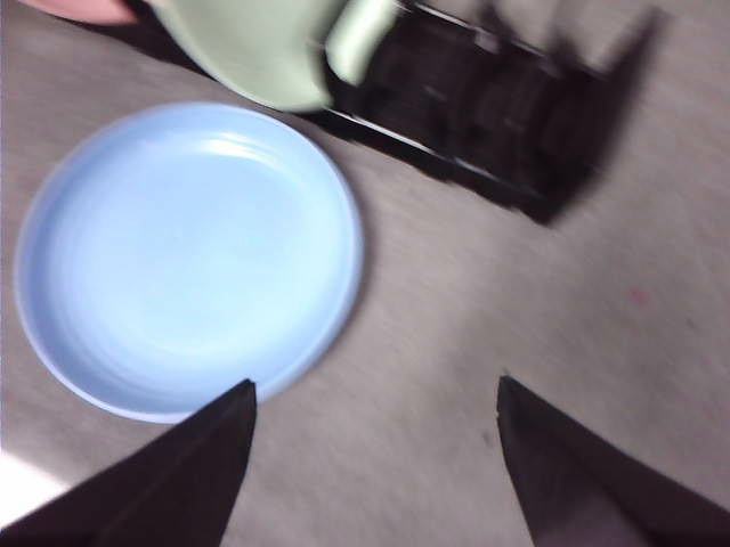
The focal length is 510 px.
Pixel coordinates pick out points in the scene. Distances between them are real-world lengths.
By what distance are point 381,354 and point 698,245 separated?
0.723 ft

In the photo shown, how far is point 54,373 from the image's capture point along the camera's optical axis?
0.943ft

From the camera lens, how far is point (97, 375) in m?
0.296

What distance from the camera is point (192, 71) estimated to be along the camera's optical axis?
37.6 cm

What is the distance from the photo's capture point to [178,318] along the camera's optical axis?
0.318 meters

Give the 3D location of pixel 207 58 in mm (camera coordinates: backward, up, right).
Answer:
(-271, 112, -88)

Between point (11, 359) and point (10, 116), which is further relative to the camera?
point (10, 116)

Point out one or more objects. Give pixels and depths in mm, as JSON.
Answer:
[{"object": "blue plate", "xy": [184, 256], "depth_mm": 331}, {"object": "green plate", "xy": [264, 39], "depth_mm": 321}, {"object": "rack", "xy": [491, 108], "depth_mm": 352}]

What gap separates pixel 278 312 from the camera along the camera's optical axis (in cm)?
31.9

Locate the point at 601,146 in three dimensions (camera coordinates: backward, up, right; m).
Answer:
(-0.271, 0.066, 0.119)

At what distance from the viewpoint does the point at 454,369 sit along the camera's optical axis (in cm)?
31.6

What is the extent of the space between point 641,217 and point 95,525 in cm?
35.8

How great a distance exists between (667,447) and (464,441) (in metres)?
0.119

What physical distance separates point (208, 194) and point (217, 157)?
0.027 m

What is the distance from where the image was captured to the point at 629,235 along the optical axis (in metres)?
0.341

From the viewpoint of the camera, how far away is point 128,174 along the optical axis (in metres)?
0.349

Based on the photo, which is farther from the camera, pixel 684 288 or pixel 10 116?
pixel 10 116
